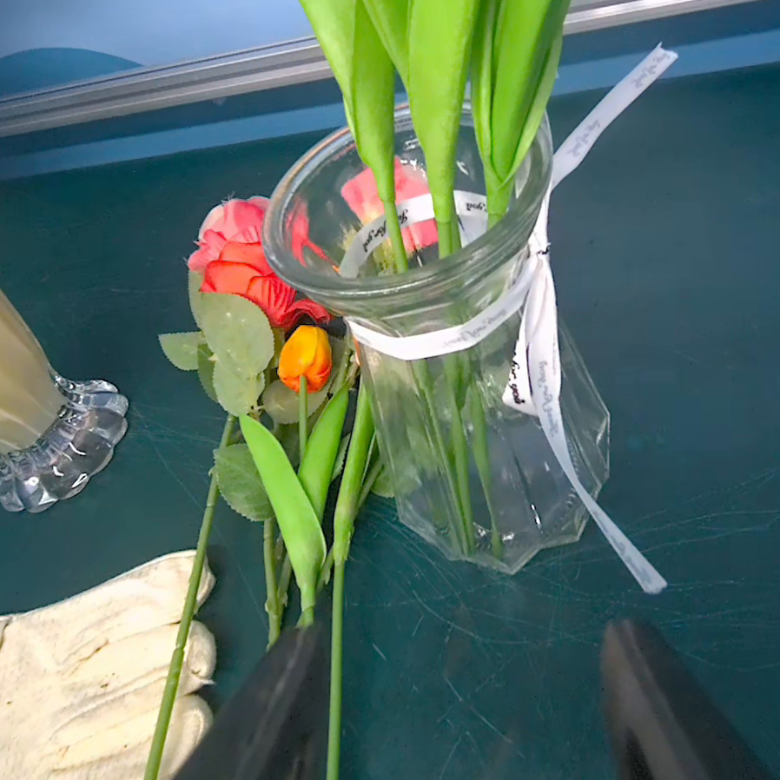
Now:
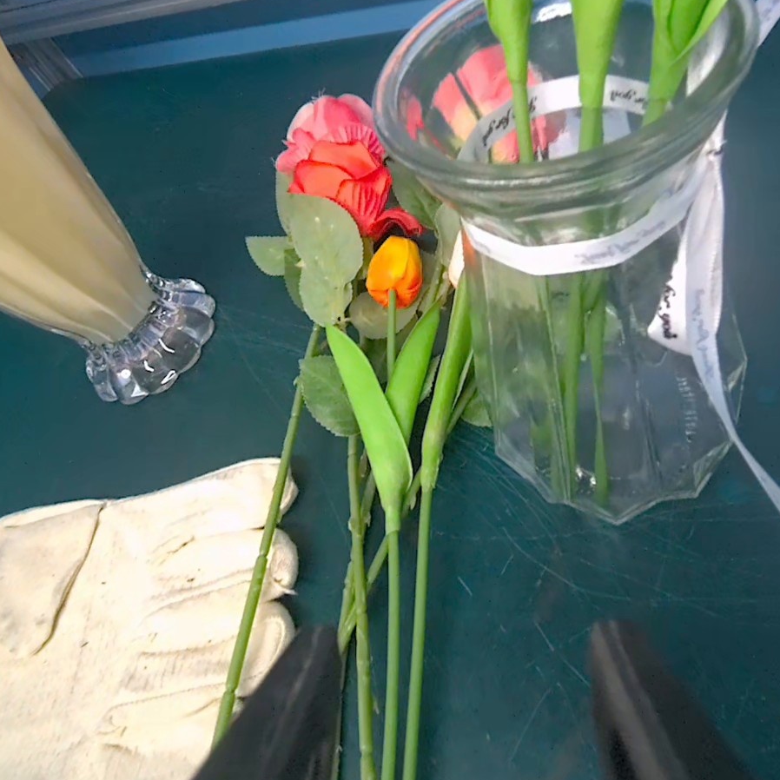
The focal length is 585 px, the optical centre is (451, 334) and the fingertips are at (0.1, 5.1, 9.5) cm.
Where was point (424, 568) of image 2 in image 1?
[339, 639]
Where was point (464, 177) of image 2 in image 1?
[338, 290]
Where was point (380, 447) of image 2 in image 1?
[294, 527]
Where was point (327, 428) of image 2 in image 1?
[243, 514]
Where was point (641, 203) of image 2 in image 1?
[483, 297]
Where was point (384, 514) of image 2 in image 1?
[300, 592]
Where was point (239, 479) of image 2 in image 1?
[154, 575]
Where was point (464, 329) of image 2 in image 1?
[367, 408]
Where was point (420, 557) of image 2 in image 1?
[335, 630]
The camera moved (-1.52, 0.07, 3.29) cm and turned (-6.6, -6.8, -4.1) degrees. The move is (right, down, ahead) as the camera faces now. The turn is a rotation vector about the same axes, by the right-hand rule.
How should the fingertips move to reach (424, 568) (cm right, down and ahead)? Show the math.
Same point in image 1: (339, 639)
Lens distortion: small
With the camera's turn undone = (339, 639) rotated by (6.6, 6.8, 4.1) degrees = (396, 548)
Shift in x = 396 − 424 = -28 px
Pixels from centre = 396 − 451 = -55 px
Depth = (focal length × move right − pixels from centre × move ahead) ÷ shift = (585 × (-1.52) − (-55) × 3.29) ÷ (-28) = (-889.2 − (-180.95)) ÷ (-28) = -708.25 ÷ (-28) = 25.3 cm
Right of the camera ≈ -1.2 cm
Down from the camera ≈ 9.4 cm
Offset = (right, down, depth) − fingertips = (-1.2, 9.4, 25.3) − (0.1, 5.1, 9.5) = (-1.3, 4.3, 15.8) cm
Between the fingers? no
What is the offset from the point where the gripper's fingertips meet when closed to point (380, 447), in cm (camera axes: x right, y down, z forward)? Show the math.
Same point in image 1: (294, 527)
Lens distortion: small
With the camera's turn undone = (294, 527) rotated by (6.6, 6.8, 4.1) degrees = (360, 442)
Shift in x = 360 − 380 = -20 px
Pixels from centre = 360 − 451 = -91 px
Depth = (focal length × move right − pixels from centre × move ahead) ÷ shift = (585 × (-1.52) − (-91) × 3.29) ÷ (-20) = (-889.2 − (-299.39)) ÷ (-20) = -589.81 ÷ (-20) = 29.5 cm
Right of the camera ≈ -3.6 cm
Down from the camera ≈ 5.3 cm
Offset = (right, down, depth) − fingertips = (-3.6, 5.3, 29.5) − (0.1, 5.1, 9.5) = (-3.7, 0.2, 20.0) cm
Between the fingers? no
